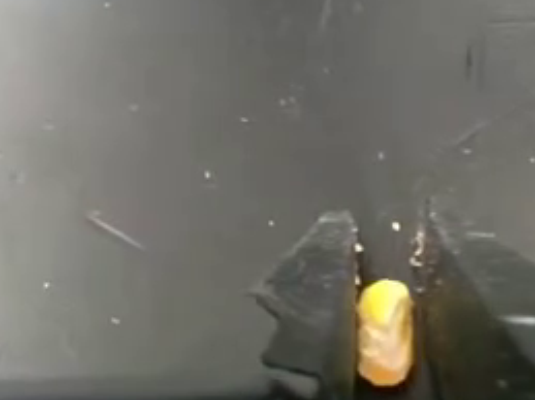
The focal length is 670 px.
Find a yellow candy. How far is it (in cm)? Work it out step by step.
Pixel: (385, 297)
Endpoints: (385, 281), (385, 386)
Span in the image = 386 − 281 = 105 px
Physical span ≈ 1.6 cm
Distance from the camera = focal length × physical span / span in the image = 670 × 1.6 / 105 = 10.2 cm
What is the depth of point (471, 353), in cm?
8.3
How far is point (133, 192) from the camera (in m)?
0.122
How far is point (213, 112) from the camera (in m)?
0.126
